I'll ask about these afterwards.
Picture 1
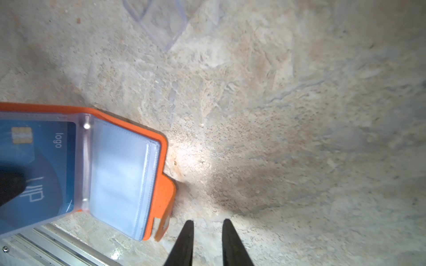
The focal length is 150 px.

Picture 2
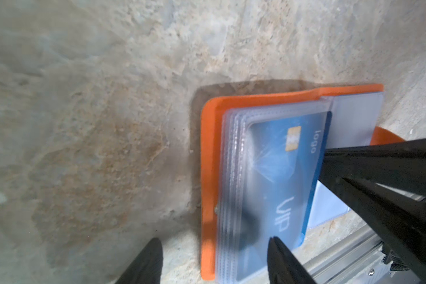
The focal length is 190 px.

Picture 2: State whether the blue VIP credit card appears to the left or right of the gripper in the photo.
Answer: Right
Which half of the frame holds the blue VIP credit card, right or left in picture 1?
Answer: Left
